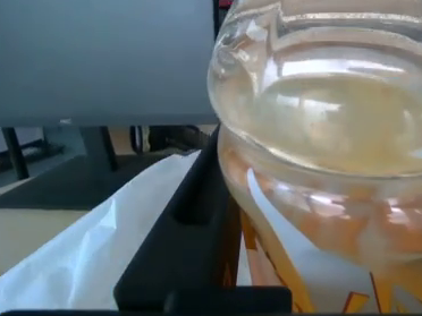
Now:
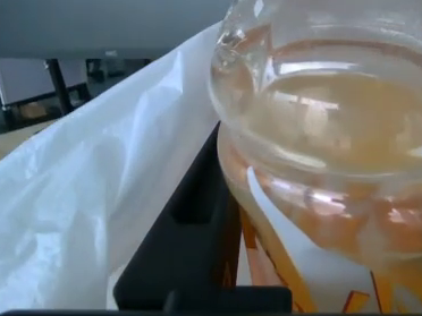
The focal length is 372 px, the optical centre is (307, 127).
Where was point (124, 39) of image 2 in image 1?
[79, 107]
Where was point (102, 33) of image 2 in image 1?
[57, 102]
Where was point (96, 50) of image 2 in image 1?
[52, 118]
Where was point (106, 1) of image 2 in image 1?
[61, 73]
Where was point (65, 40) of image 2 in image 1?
[19, 109]
